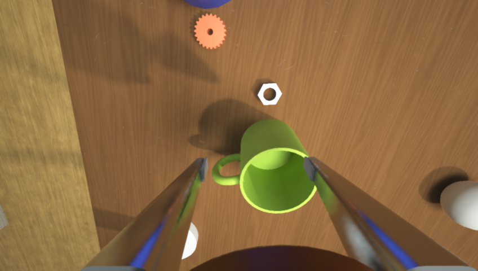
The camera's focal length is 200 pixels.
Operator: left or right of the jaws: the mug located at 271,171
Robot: right
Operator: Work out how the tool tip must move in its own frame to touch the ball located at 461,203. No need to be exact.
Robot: right 29cm, then down 11cm, then forward 9cm
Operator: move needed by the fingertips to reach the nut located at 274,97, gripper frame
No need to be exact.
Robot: right 3cm, then up 2cm, then forward 12cm
